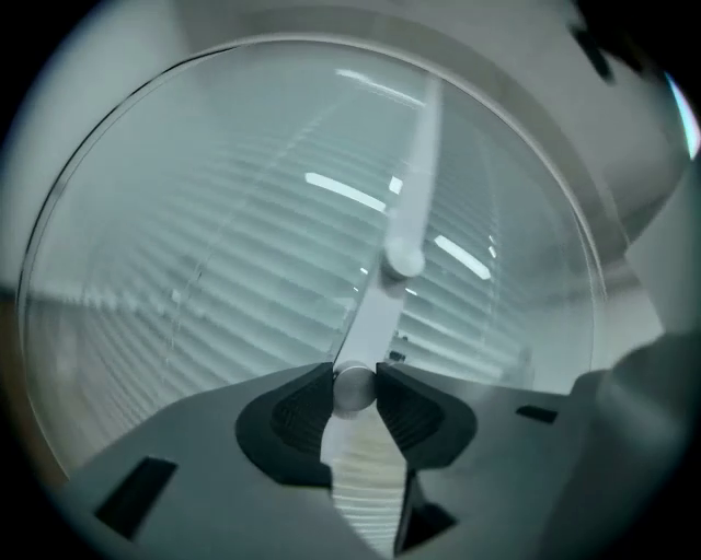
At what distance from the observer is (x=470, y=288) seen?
17.2 cm

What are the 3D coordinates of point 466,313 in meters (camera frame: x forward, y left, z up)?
(0.166, -0.131, -0.038)

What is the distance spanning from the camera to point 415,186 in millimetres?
150

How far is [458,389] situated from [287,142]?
27.3cm

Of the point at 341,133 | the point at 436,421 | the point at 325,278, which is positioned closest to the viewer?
the point at 436,421

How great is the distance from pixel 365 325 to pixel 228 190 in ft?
0.623

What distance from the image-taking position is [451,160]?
0.684 feet

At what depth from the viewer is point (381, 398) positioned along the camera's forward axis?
0.307ft

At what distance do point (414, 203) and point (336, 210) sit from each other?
0.073 metres

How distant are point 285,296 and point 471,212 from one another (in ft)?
0.827

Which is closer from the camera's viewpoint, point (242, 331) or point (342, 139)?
point (242, 331)

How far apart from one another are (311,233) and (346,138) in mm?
148

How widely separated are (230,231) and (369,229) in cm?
12.9

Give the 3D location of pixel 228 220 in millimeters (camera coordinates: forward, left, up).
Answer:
(130, 117, 57)

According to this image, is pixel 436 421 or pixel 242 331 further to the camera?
pixel 242 331

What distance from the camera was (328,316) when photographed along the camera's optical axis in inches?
4.99

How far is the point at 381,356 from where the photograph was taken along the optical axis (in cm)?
11.7

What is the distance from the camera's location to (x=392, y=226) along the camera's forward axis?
12.7 cm

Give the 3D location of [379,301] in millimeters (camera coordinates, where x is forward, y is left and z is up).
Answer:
(125, -21, -16)

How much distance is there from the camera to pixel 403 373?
84 mm

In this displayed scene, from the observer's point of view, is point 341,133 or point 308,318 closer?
point 308,318

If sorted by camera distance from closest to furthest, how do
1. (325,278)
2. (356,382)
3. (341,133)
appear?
(356,382)
(325,278)
(341,133)

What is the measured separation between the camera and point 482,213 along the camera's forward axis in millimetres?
195
